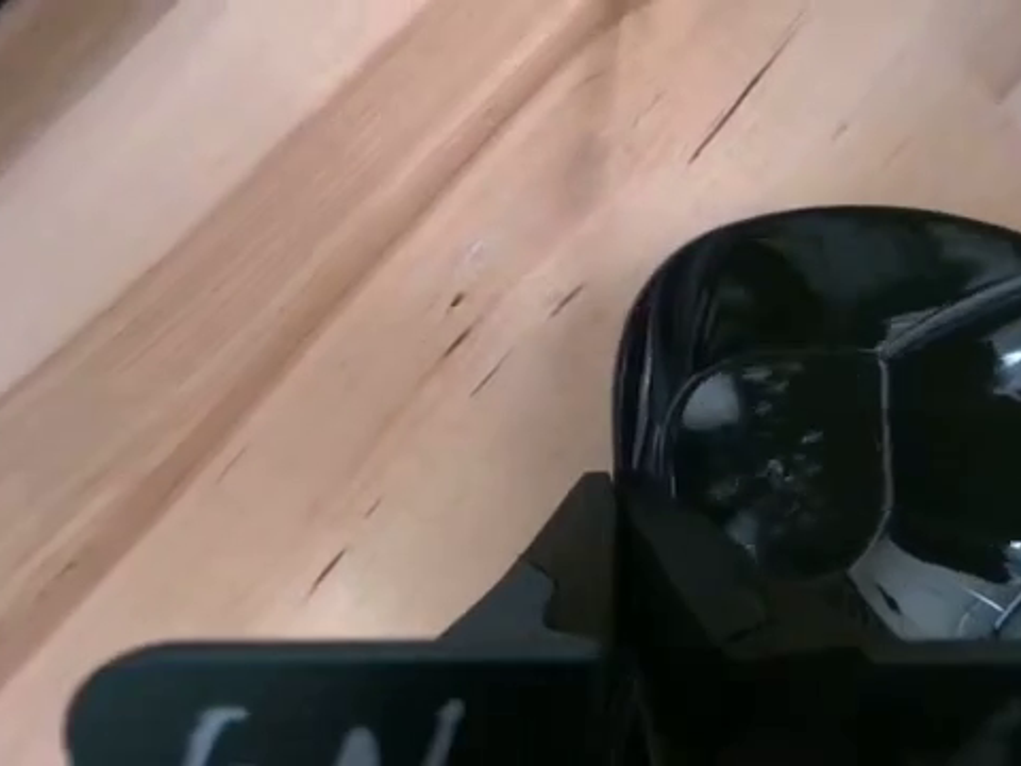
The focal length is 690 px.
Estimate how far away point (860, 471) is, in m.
0.122
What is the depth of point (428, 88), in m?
0.115
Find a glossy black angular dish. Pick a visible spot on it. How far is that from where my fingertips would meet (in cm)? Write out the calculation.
Where the fingertips would meet: pixel (620, 509), depth ≈ 11.0 cm
Glossy black angular dish: pixel (845, 396), depth ≈ 12.1 cm
Forward = object depth - fingertip depth = 12.1 - 11.0 = 1.1 cm
Right of the fingertips ≈ 4.1 cm
Down from the fingertips ≈ -1.8 cm
Total distance = √(forward² + right² + down²) = √(1.1² + 4.1² + (-1.8)²) = 4.6 cm
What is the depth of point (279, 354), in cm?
11.2
